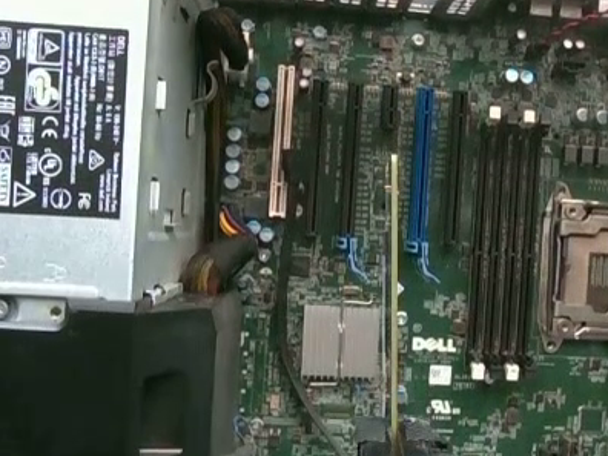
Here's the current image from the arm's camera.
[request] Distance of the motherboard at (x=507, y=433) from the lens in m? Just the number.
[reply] 0.354
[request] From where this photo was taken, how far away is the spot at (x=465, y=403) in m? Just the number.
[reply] 0.355
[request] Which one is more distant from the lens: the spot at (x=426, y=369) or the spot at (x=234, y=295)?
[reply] spot at (x=426, y=369)
